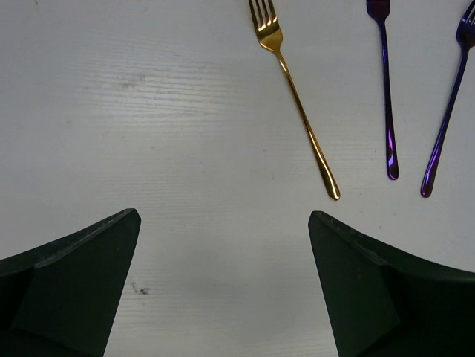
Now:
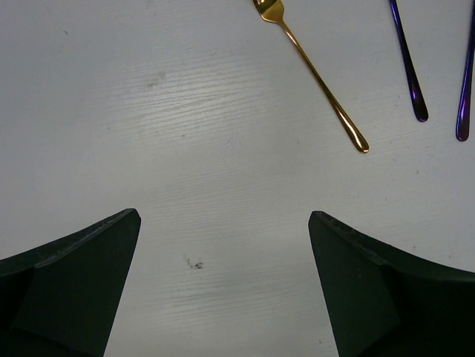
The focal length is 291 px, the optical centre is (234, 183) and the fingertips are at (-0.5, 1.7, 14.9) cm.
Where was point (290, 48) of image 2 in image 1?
[282, 80]
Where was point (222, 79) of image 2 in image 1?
[206, 96]
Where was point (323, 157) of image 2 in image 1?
[295, 197]
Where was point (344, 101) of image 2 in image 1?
[325, 145]
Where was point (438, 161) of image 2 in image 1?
[400, 218]
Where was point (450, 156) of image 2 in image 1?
[412, 215]
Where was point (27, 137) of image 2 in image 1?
out of view
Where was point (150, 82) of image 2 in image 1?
[126, 82]
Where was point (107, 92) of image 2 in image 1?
[74, 81]
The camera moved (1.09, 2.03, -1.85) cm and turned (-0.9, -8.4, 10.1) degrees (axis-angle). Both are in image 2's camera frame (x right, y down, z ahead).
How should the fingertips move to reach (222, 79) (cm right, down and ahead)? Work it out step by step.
In image 1: (206, 96)
Lens distortion: small
Corrected for the turn = (206, 96) rotated by (0.9, 8.4, -10.1) degrees = (233, 94)
Shift in y = 94 − 79 = 15 px
Pixels from centre = 94 − 183 = -89 px
Depth = (focal length × move down − pixels from centre × move ahead) / shift = (291 × 2.03 − (-89) × (-1.85)) / 15 = (590.73 − 164.65) / 15 = 426.08 / 15 = 28.4 cm
Right of the camera = (x − centre x) × depth / focal length = (222 − 234) × 28.4 / 291 = -1.2 cm
Down from the camera = (y − centre y) × depth / focal length = (79 − 183) × 28.4 / 291 = -10.1 cm
From the fingertips = (right, down, depth) − fingertips = (-1.2, -10.1, 28.4) − (-0.5, 1.7, 14.9) = (-0.7, -11.8, 13.5) cm
Between the fingers? no
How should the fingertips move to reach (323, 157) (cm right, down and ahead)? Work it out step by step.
In image 1: (295, 197)
Lens distortion: small
Corrected for the turn = (295, 197) rotated by (0.9, 8.4, -10.1) degrees = (342, 178)
Shift in y = 178 − 157 = 21 px
Pixels from centre = 178 − 183 = -5 px
Depth = (focal length × move down − pixels from centre × move ahead) / shift = (291 × 2.03 − (-5) × (-1.85)) / 21 = (590.73 − 9.25) / 21 = 581.48 / 21 = 27.7 cm
Right of the camera = (x − centre x) × depth / focal length = (323 − 234) × 27.7 / 291 = 8.5 cm
Down from the camera = (y − centre y) × depth / focal length = (157 − 183) × 27.7 / 291 = -2.5 cm
From the fingertips = (right, down, depth) − fingertips = (8.5, -2.5, 27.7) − (-0.5, 1.7, 14.9) = (9.0, -4.2, 12.8) cm
Between the fingers? no
